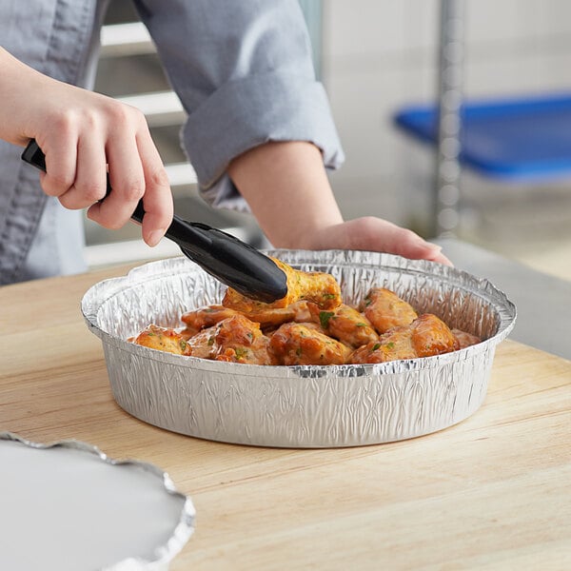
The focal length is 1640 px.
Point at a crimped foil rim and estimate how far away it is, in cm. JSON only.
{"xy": [305, 256], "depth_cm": 99.1}
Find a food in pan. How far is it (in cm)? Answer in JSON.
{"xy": [306, 328], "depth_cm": 85.7}
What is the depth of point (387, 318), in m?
0.896
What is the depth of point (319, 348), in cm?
84.5
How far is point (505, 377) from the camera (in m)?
0.902
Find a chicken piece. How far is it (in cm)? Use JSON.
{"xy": [295, 292], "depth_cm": 88.7}
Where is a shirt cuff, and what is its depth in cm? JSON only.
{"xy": [256, 127], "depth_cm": 107.5}
